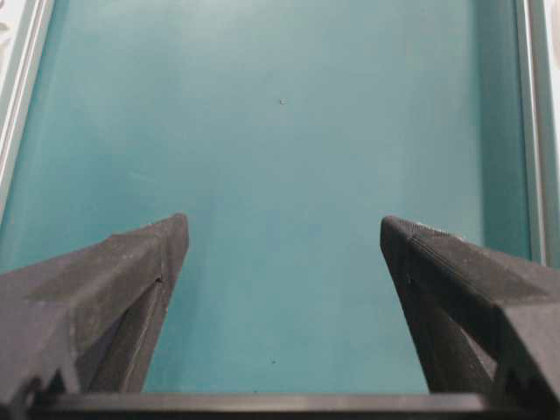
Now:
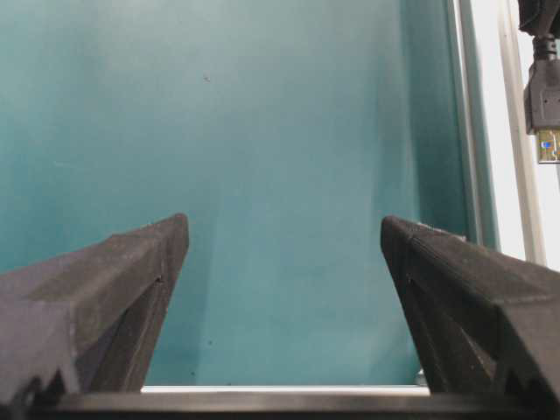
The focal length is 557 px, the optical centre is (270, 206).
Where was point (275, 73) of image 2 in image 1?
[347, 101]
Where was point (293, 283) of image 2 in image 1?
[357, 310]
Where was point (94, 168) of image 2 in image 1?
[166, 183]
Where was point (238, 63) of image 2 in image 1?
[311, 88]
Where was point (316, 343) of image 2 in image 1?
[377, 372]
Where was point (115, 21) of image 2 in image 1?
[193, 39]
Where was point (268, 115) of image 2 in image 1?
[338, 141]
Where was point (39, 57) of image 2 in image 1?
[118, 70]
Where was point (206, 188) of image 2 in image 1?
[274, 210]
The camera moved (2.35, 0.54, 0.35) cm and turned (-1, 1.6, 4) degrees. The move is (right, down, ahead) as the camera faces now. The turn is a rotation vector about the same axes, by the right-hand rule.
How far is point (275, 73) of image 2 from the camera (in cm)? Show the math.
Same point in image 1: (347, 101)
Lens distortion: small
Without the rotation = (347, 101) rotated by (1, -1.6, -4) degrees = (324, 87)
Disparity in x = 324 - 275 = 49 px
Pixels from centre = 324 - 270 = 54 px
Depth = (focal length * move right - pixels from centre * move ahead) / disparity = (557 * 2.35 - 54 * 0.35) / 49 = (1308.95 - 18.9) / 49 = 1290.05 / 49 = 26.3 cm
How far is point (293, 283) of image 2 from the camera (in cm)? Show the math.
Same point in image 1: (357, 310)
Lens distortion: small
Without the rotation = (357, 310) rotated by (1, -1.6, -4) degrees = (348, 294)
Disparity in x = 348 - 293 = 55 px
Pixels from centre = 348 - 270 = 78 px
Depth = (focal length * move right - pixels from centre * move ahead) / disparity = (557 * 2.35 - 78 * 0.35) / 55 = (1308.95 - 27.3) / 55 = 1281.65 / 55 = 23.3 cm
